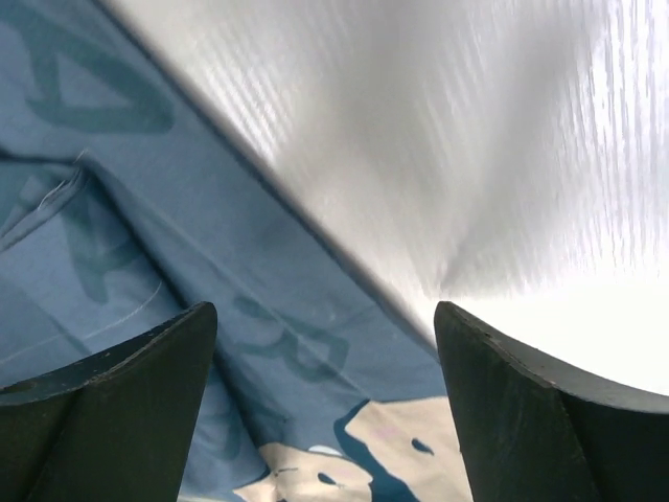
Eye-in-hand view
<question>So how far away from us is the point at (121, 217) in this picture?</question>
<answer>16.1 cm</answer>
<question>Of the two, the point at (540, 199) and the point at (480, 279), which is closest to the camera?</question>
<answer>the point at (540, 199)</answer>
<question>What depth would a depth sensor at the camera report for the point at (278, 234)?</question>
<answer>14.8 cm</answer>
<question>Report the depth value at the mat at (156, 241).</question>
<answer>16.5 cm</answer>
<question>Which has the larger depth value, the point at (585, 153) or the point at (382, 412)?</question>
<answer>the point at (382, 412)</answer>
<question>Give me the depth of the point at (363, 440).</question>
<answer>24.7 cm</answer>
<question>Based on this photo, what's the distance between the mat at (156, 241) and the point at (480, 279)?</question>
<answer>12.6 cm</answer>
